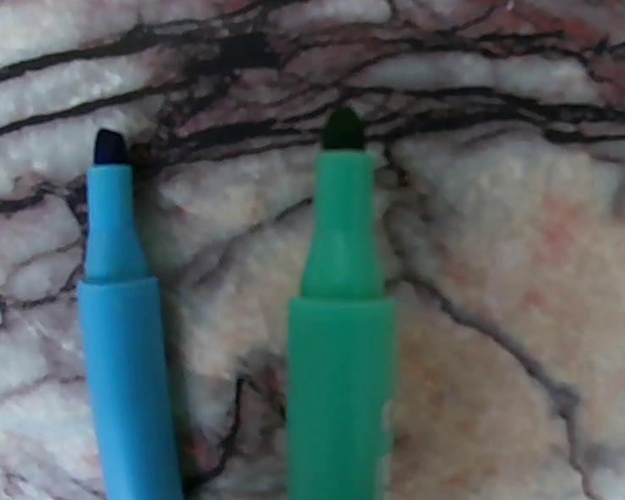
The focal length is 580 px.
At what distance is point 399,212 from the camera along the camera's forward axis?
0.321 feet

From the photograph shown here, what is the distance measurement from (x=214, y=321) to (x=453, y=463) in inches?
2.05

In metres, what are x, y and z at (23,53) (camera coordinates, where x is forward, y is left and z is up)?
(0.101, 0.060, 0.039)

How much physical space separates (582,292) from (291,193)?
0.056 meters

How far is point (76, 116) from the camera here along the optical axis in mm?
101

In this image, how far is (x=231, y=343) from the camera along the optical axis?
102mm

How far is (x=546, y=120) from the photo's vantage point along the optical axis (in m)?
0.094

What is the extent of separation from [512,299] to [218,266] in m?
0.053

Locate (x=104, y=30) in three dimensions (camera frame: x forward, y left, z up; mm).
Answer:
(99, 41, 42)

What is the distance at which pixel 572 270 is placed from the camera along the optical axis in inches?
3.78

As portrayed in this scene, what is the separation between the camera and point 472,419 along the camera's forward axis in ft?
0.327

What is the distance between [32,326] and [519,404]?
9.6cm

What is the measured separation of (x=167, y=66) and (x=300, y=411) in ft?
0.213

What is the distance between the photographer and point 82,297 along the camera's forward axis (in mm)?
91

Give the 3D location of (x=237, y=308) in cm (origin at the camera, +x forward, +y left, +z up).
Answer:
(10.1, 1.3, -1.0)

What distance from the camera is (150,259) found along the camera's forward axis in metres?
0.102

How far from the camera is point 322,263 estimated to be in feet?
0.245

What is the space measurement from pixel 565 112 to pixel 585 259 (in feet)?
0.089
